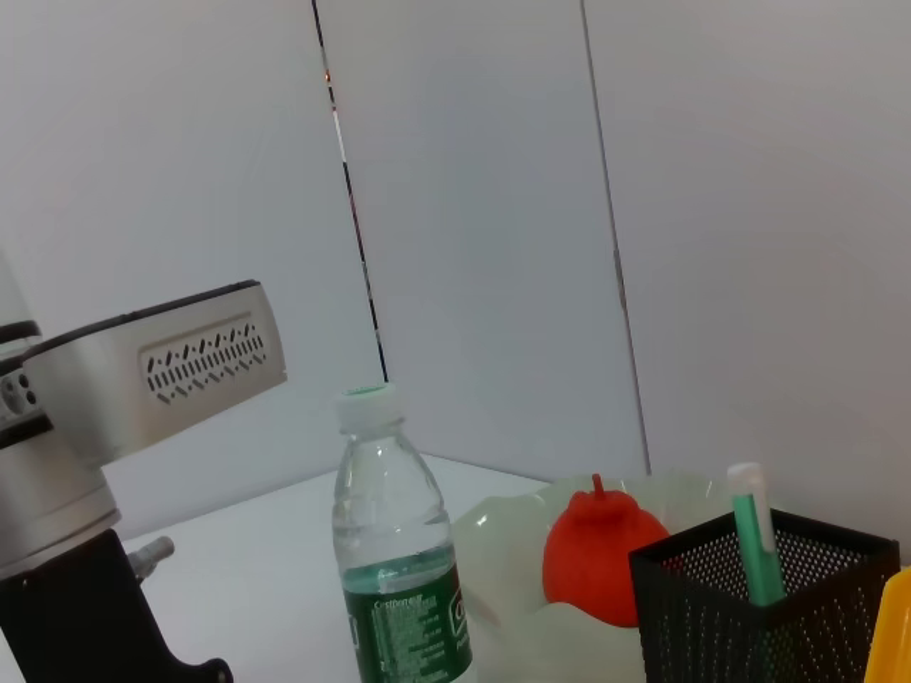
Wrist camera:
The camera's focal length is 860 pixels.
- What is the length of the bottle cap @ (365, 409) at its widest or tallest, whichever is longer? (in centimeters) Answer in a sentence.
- The overall length of the bottle cap @ (365, 409) works out to 3.0 cm.
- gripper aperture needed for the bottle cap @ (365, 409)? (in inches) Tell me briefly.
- Width-wise, the bottle cap @ (365, 409) comes in at 0.8 in.
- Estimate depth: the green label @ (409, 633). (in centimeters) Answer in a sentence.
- Seen from the camera, the green label @ (409, 633) lies at a depth of 41.8 cm.
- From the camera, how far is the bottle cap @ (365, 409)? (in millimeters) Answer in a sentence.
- From the lens, the bottle cap @ (365, 409) is about 418 mm away.
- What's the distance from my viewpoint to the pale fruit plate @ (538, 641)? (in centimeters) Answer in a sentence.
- The distance between the lens and the pale fruit plate @ (538, 641) is 45.2 cm.
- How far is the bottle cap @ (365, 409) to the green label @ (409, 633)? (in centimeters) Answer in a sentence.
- The segment joining the bottle cap @ (365, 409) and the green label @ (409, 633) has a length of 11.1 cm.
